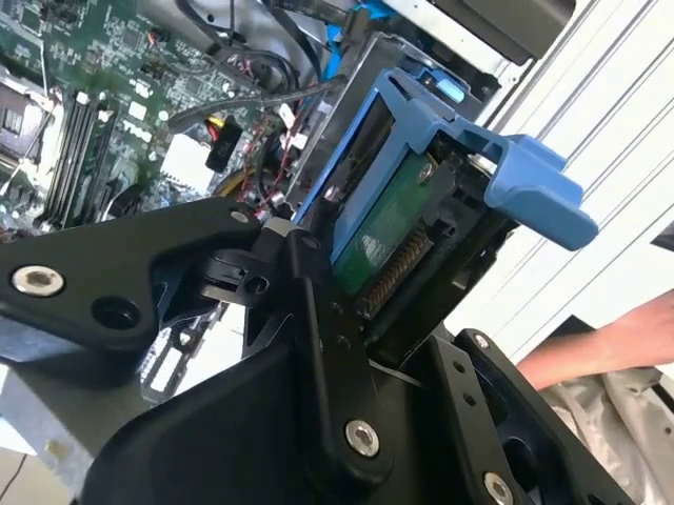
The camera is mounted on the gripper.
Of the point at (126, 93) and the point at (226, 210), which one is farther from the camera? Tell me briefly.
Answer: Looks like the point at (126, 93).
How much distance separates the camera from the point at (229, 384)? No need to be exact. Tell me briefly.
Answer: 71mm from the camera.
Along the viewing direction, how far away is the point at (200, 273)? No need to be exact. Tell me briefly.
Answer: 101mm from the camera.
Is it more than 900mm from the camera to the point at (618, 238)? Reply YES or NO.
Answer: NO
